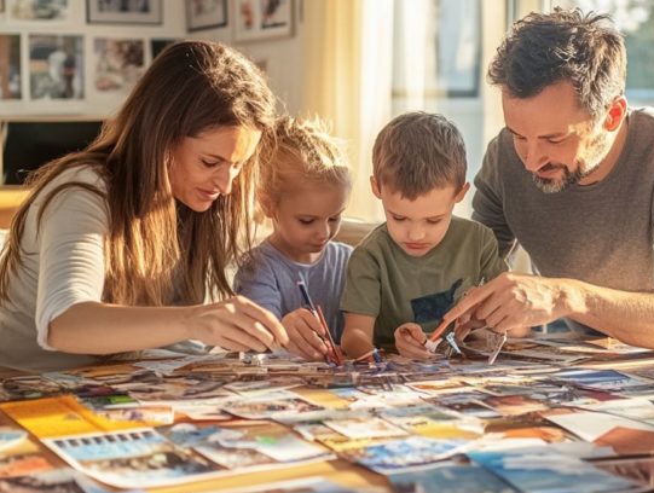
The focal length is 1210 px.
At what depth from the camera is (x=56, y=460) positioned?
1.17 m

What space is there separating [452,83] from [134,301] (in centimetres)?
214

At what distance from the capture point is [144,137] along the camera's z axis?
73.4 inches

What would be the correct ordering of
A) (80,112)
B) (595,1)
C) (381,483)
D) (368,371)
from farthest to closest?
(80,112) > (595,1) > (368,371) > (381,483)

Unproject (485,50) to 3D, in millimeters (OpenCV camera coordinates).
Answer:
(484, -601, 3686)

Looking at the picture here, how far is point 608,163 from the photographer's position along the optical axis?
2116 mm

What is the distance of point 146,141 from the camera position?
1860 mm

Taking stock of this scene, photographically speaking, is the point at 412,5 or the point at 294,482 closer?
the point at 294,482

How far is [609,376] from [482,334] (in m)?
0.29

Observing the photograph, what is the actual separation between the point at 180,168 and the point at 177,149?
1.4 inches

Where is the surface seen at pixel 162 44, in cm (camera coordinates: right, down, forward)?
(-68, -84, 504)

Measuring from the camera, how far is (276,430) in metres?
1.27

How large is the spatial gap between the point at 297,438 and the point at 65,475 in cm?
24

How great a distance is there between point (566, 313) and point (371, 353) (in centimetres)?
29

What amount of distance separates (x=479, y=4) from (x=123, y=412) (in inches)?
103

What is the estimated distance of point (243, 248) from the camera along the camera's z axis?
2.07 meters

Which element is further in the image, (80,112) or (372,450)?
(80,112)

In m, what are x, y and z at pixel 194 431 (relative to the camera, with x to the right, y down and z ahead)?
(-0.14, 0.19, 1.27)

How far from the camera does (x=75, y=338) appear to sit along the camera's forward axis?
1.60 metres

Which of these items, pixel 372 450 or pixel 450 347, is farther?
pixel 450 347

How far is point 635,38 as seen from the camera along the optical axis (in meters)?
3.43

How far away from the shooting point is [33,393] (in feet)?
4.94

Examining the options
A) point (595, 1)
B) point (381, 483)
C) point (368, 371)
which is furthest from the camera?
point (595, 1)
